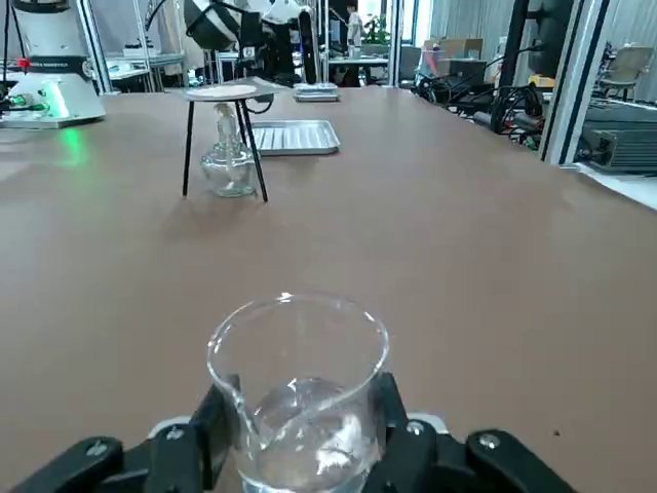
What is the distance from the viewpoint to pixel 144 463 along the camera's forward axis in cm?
9.5

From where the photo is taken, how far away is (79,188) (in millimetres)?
553

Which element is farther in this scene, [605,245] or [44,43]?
[44,43]

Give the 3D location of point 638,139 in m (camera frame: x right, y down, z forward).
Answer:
(0.486, -0.172, 0.622)

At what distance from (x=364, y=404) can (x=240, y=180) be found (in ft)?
1.376

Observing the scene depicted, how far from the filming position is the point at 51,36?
897 mm

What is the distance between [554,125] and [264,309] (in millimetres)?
609

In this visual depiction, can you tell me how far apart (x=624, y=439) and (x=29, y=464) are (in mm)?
301

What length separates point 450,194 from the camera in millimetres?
528

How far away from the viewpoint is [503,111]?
906 millimetres

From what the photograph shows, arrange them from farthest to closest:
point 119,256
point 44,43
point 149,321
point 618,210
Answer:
point 44,43 > point 618,210 > point 119,256 > point 149,321

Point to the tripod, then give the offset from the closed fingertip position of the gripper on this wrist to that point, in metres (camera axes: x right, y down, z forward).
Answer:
[218,92], offset (-0.124, -0.239, 0.315)

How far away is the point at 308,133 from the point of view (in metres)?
0.815

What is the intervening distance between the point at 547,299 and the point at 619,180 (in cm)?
40.4

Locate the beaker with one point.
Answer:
(298,395)

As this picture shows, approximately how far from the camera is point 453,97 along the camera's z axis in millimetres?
1283

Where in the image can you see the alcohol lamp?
(227, 165)

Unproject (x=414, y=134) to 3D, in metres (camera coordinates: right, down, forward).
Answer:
(0.182, -0.247, 0.858)

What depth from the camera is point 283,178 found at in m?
0.593
